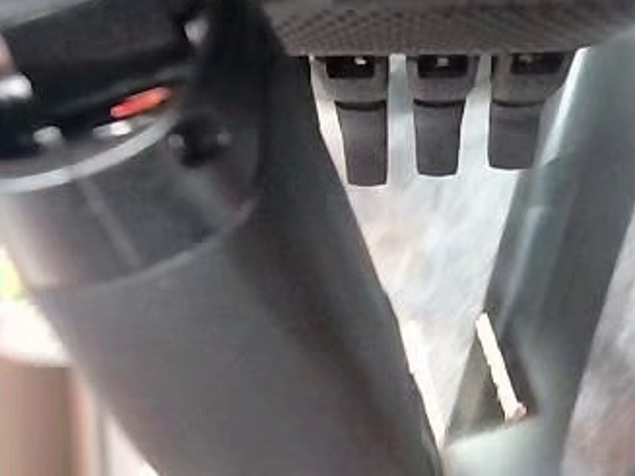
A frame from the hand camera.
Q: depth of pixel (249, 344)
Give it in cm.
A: 7.4 centimeters.
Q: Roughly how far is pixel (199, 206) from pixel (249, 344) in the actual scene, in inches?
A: 0.8 inches.
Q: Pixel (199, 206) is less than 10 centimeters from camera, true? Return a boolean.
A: True
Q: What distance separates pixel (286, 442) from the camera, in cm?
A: 8.3 centimeters.
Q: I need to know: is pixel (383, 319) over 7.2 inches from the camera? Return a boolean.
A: False
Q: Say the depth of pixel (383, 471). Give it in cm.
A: 9.3 centimeters.
